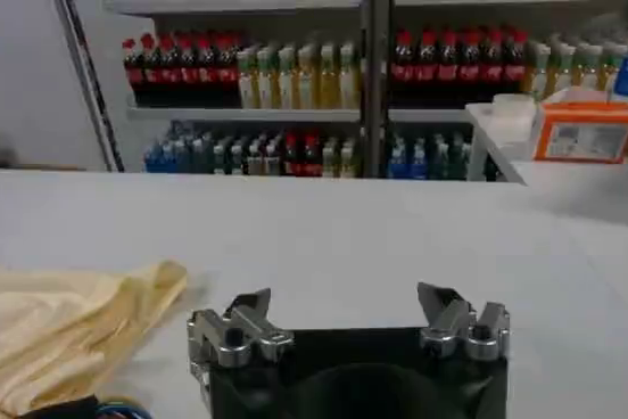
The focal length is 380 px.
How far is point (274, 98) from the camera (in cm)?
134.5
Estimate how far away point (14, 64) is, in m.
2.061
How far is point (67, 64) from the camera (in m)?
2.017
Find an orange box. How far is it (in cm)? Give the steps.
Pixel: (584, 131)
Edge pixels: (584, 162), (586, 102)
Apparent size = sqrt((586 - 584)^2 + (162 - 102)^2) = 60 px
Actual size ≈ 10.6 cm
Depth = focal length * actual size / apparent size = 380 * 10.6 / 60 = 67.1 cm
